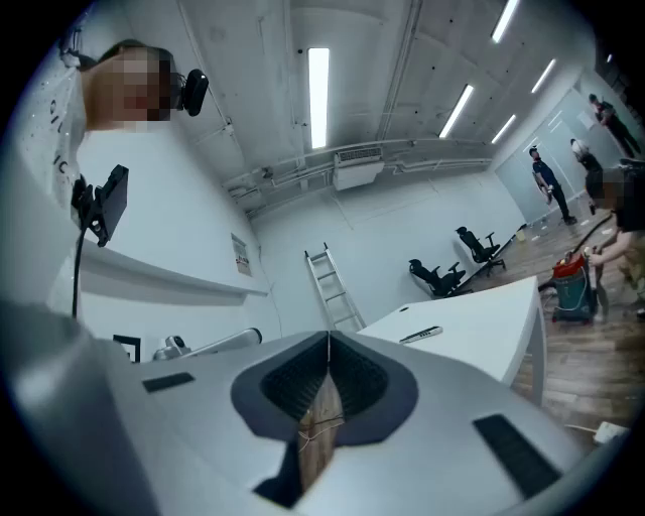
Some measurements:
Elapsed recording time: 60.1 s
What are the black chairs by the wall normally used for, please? Sitting on
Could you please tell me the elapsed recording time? 60.1 seconds
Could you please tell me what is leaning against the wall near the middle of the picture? It is a light-coloured ladder.
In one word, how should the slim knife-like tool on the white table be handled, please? Carefully
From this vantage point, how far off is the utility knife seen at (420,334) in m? approx. 0.45 metres
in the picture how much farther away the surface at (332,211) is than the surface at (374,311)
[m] approx. 0.59 metres
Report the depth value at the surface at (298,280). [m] approx. 2.66 metres
